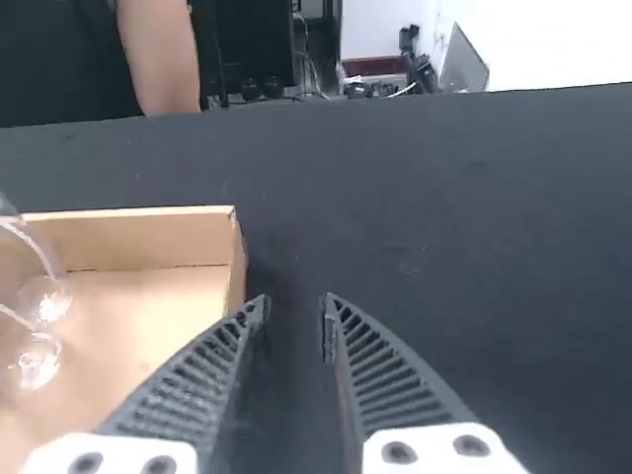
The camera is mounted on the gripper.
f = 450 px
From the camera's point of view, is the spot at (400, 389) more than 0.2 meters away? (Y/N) N
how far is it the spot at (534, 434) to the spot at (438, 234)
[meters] roughly 0.119 meters
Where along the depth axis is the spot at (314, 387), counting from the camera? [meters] roughly 0.229 meters
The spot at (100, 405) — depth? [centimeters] roughly 22.8 centimeters
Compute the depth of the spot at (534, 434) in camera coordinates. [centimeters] roughly 21.0 centimeters
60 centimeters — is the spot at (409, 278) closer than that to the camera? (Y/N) Y
